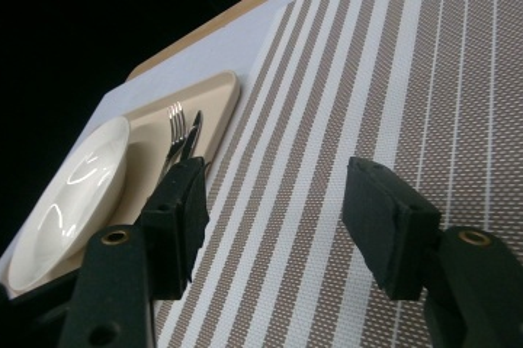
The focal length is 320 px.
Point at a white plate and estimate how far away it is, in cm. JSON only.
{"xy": [77, 203], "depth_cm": 41.3}
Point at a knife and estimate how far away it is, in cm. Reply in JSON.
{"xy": [196, 126], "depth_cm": 30.5}
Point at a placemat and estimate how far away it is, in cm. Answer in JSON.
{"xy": [408, 83], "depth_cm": 17.3}
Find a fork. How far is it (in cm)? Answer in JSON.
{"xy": [175, 109], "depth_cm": 35.7}
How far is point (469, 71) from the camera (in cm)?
15.3
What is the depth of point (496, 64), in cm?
14.7
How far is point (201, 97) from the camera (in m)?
0.337
